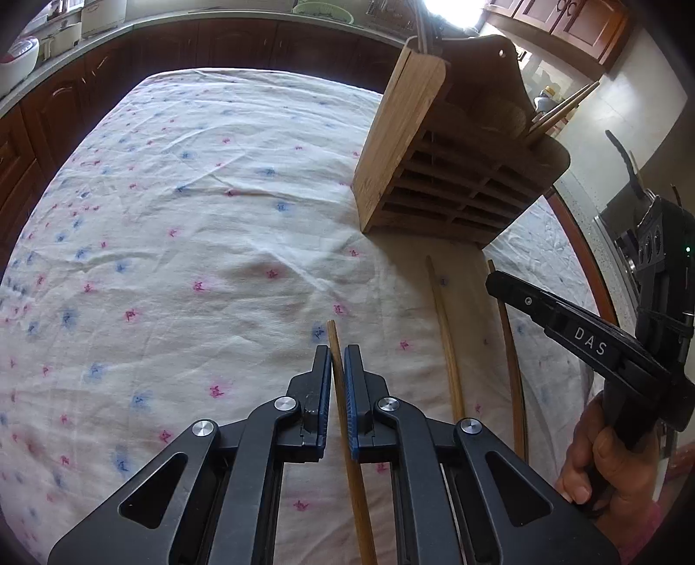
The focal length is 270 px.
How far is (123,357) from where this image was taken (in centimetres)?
11.1

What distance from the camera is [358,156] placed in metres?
0.253

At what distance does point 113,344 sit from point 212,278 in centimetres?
7.5

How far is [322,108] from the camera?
0.292 meters

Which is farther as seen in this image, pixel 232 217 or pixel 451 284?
pixel 451 284

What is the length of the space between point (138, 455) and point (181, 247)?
129mm

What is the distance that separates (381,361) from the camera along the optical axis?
0.516 ft

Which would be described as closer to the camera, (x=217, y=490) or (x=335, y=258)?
(x=217, y=490)

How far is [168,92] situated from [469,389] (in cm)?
47.4

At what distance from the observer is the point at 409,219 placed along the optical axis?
0.197m

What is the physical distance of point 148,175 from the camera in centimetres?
17.1

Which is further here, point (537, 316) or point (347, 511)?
point (537, 316)

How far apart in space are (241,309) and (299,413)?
0.290 ft

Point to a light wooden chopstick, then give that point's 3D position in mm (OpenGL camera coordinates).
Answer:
(352, 472), at (10, -102, -120)

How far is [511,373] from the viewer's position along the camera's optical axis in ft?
0.598

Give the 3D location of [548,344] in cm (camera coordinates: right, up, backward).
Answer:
(23.0, -6.3, -21.5)

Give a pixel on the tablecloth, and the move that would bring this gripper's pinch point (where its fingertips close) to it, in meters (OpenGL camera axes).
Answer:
(173, 243), offset (-0.105, 0.062, -0.022)

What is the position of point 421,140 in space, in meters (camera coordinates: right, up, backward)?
(0.050, 0.083, -0.132)

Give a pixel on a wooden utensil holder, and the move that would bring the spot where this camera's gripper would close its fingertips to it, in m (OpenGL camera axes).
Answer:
[439, 165], offset (0.067, 0.111, -0.020)

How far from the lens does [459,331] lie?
0.186m
